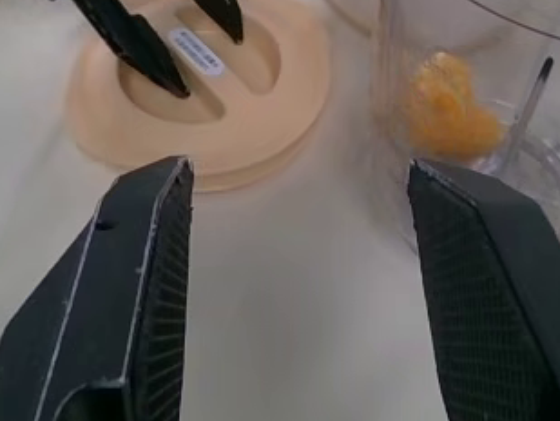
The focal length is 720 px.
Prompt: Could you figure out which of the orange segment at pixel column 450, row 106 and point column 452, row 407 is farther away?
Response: the orange segment at pixel column 450, row 106

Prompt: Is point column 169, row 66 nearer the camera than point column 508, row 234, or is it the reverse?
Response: point column 508, row 234

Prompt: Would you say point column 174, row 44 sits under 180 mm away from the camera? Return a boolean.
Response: false

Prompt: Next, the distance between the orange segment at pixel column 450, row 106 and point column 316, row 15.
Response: 193 mm

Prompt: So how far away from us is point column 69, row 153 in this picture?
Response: 346 mm

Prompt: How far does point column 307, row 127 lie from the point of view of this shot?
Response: 346 mm

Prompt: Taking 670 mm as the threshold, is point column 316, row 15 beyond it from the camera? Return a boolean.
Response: false

